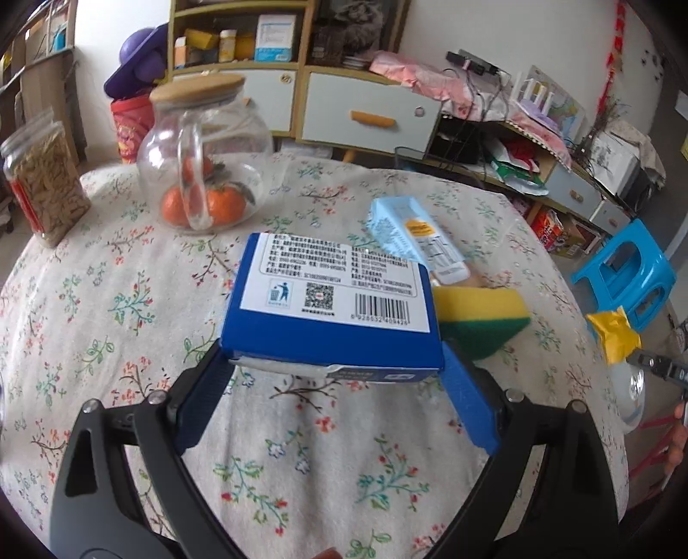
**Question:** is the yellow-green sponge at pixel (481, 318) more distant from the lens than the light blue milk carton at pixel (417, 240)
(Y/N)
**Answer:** N

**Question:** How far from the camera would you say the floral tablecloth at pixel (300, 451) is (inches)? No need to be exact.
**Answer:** Maybe 5 inches.

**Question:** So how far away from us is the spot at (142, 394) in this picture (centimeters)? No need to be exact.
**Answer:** Depth: 12 centimeters.

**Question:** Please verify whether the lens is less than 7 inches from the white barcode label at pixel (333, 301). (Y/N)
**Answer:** Y

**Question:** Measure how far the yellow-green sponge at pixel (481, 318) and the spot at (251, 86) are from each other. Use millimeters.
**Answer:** They're about 724 millimeters apart.

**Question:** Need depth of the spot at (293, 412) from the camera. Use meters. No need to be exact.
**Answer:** It's about 0.14 meters away.

